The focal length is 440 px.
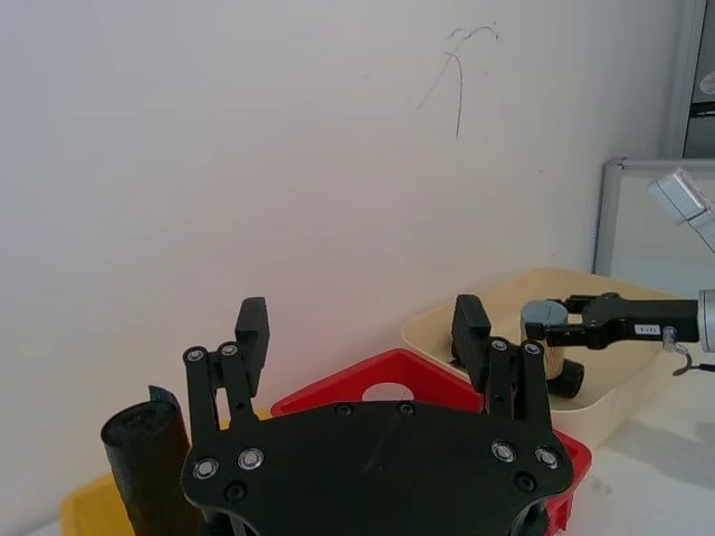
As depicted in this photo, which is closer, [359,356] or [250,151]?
[250,151]

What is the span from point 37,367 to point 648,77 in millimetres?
1227

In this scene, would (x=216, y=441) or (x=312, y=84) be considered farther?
(x=312, y=84)

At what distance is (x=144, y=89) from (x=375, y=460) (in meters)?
0.399

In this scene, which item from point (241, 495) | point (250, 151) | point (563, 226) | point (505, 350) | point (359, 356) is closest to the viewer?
point (241, 495)

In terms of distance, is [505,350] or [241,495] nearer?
[241,495]

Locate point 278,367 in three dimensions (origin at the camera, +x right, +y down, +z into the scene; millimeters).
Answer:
(-92, 116, 522)

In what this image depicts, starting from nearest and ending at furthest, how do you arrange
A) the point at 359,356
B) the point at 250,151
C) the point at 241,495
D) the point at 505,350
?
1. the point at 241,495
2. the point at 505,350
3. the point at 250,151
4. the point at 359,356

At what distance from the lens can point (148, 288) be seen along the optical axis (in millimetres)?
418

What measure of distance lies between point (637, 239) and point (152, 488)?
0.968m

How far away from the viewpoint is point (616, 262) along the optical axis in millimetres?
944

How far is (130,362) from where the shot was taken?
0.417 meters

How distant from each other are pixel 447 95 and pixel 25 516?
0.667m

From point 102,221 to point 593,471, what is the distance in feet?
1.821

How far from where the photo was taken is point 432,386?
1.772ft

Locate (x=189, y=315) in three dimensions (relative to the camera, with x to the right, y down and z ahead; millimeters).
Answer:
(-170, 46, 446)

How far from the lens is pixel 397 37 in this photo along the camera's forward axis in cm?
54.2

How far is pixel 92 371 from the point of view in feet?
1.308

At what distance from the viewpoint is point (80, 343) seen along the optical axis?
389 millimetres

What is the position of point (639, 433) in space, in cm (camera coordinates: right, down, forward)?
(34.5, 20.0, 53.1)

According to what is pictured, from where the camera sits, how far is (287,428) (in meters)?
0.120

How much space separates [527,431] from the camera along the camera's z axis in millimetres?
119

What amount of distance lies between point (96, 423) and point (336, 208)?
0.338 meters
